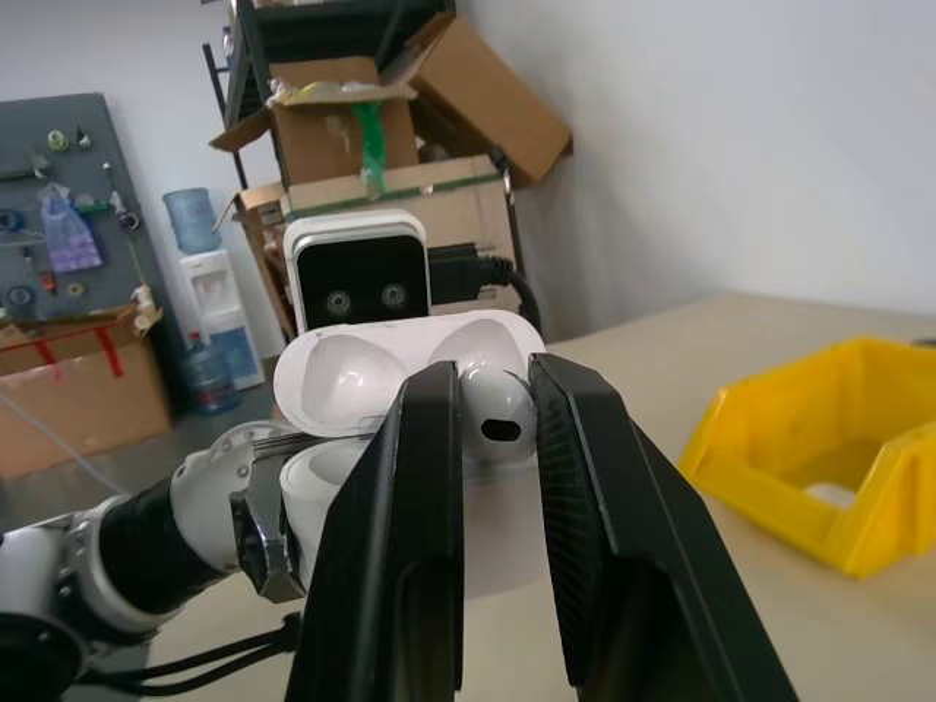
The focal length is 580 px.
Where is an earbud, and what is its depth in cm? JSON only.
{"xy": [495, 414], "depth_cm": 9.2}
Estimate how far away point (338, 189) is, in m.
1.04
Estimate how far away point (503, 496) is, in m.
0.10
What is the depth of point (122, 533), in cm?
25.8
